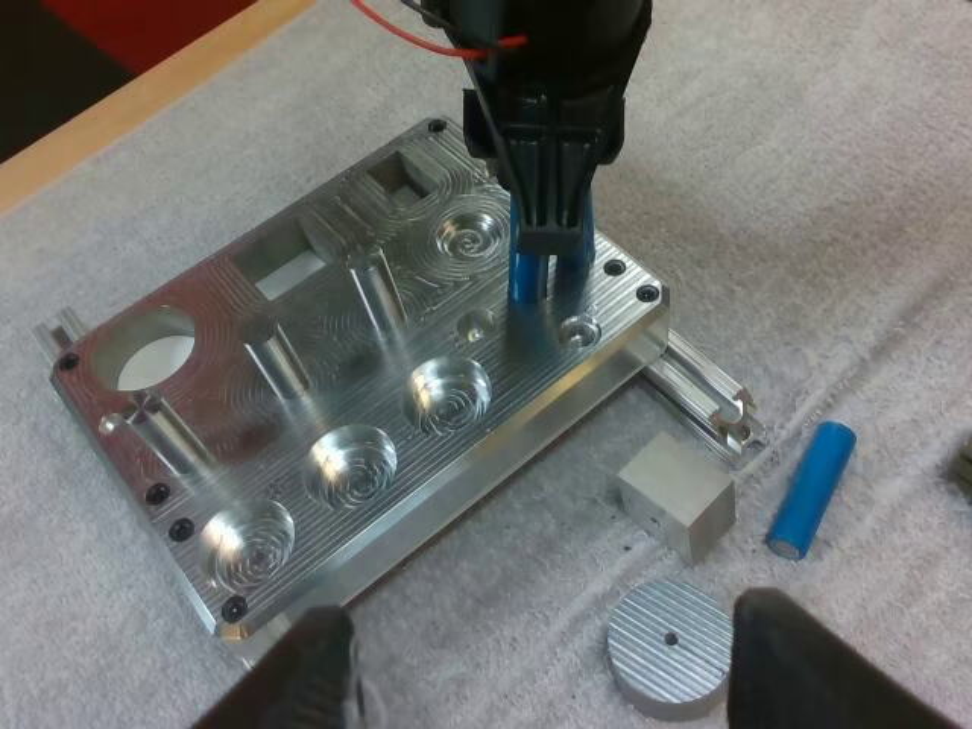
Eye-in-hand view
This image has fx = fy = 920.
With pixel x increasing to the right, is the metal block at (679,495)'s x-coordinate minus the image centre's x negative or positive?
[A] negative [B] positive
[B]
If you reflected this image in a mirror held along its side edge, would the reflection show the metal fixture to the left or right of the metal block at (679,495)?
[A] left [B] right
[B]
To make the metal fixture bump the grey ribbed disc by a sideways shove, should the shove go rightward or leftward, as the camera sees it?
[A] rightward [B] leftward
[A]
